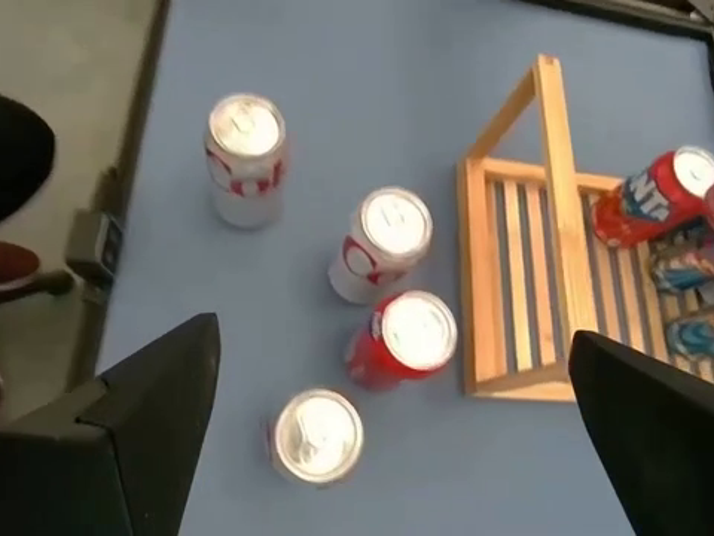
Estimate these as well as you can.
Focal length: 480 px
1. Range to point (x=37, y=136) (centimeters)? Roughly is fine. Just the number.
80
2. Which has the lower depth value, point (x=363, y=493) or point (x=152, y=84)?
point (x=363, y=493)
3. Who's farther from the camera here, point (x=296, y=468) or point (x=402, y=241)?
point (x=402, y=241)
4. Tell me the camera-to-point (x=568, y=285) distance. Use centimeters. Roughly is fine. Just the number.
32
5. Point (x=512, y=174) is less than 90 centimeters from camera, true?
yes
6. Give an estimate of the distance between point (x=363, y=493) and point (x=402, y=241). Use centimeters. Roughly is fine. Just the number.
22
